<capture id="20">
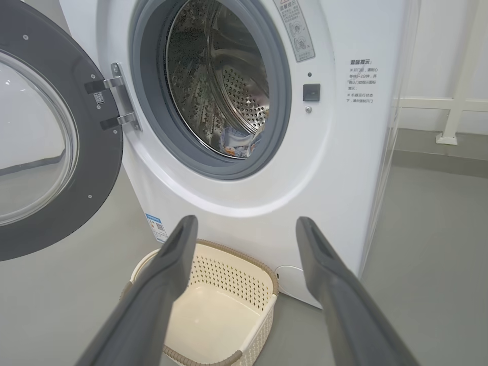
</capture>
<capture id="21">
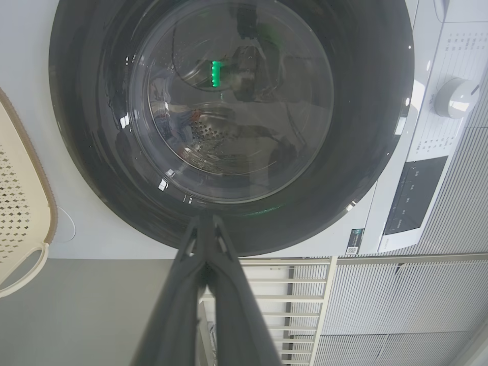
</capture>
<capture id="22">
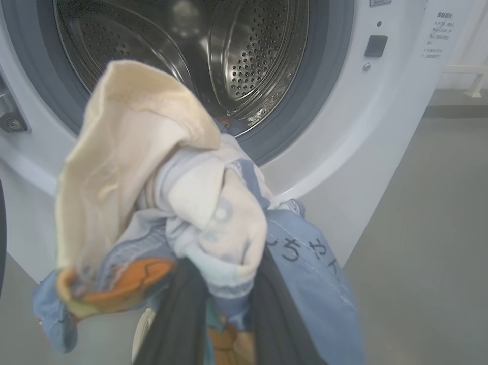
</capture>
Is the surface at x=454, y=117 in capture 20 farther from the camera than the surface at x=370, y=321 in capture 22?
yes
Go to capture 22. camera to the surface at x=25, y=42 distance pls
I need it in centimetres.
approximately 20.1 centimeters
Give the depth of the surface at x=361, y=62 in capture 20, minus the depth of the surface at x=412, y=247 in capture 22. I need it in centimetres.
-33.6 centimeters
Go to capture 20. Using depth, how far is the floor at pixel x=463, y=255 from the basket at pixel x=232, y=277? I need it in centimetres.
approximately 55.1 centimeters
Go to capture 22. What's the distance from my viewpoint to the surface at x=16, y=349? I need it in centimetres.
approximately 40.5 centimeters
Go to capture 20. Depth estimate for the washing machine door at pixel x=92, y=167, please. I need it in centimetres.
approximately 49.0 centimeters
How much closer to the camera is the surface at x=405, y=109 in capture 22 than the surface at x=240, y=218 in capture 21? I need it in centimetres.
9.5 centimeters
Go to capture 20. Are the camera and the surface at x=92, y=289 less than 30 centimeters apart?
no
